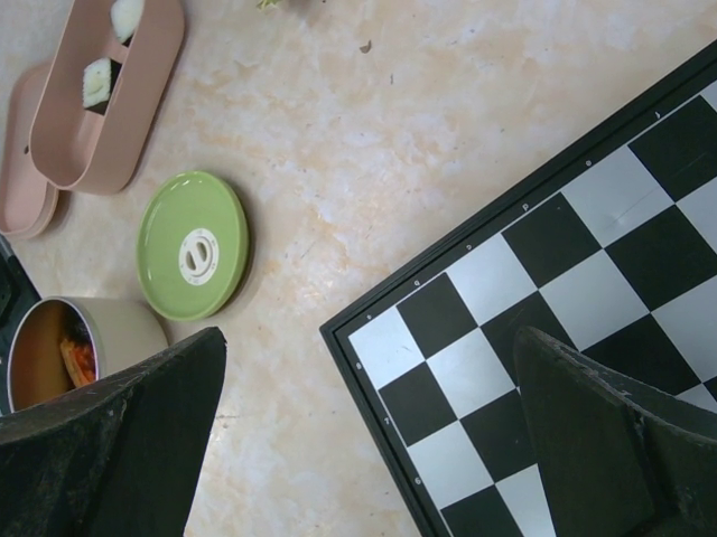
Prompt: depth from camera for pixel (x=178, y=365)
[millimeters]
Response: 115 mm

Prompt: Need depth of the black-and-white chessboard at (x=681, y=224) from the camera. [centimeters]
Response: 20.7 cm

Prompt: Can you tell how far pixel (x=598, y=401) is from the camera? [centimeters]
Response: 9.1 cm

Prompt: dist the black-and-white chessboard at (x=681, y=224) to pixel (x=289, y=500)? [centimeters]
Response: 28.6 cm

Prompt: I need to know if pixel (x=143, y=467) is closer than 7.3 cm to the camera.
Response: no

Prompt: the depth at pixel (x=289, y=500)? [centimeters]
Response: 32.7 cm

